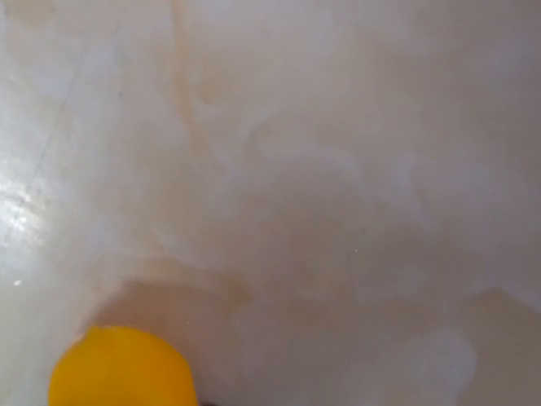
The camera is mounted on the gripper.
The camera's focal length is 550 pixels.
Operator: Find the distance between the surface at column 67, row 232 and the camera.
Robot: Close to 8.7 cm.
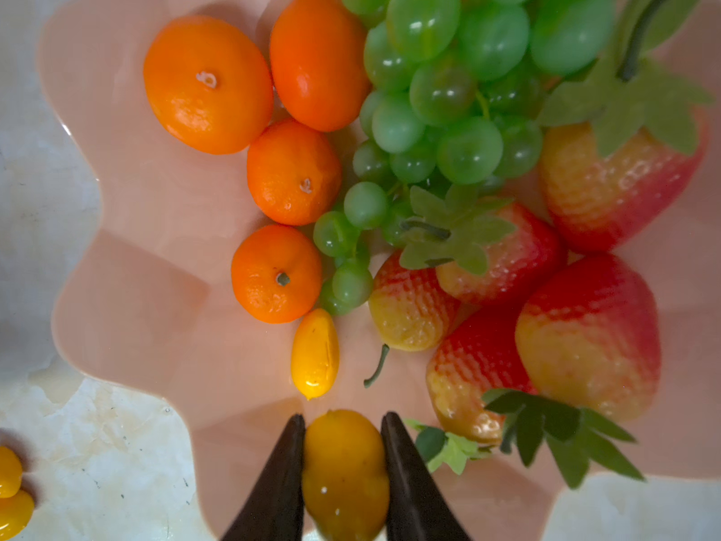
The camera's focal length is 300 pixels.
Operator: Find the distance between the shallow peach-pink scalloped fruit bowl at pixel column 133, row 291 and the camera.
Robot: Close to 12.8 cm.
